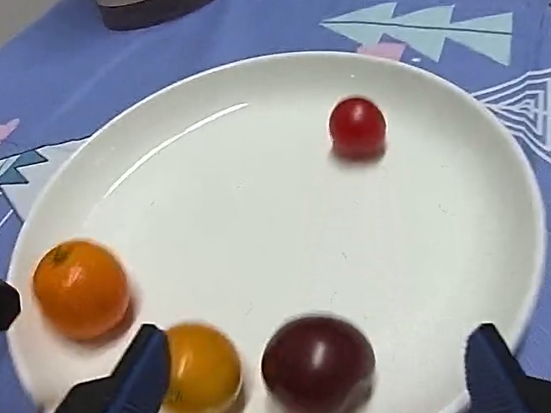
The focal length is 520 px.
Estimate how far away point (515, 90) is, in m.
0.319
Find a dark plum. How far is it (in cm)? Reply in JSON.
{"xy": [319, 367], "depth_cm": 16.4}
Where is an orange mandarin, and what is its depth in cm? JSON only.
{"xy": [81, 287], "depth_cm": 20.4}
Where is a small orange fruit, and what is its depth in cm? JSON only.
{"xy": [203, 371], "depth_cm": 16.9}
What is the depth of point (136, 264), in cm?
25.6
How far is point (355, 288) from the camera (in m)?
0.227
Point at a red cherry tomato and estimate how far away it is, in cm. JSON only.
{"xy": [357, 126], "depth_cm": 27.0}
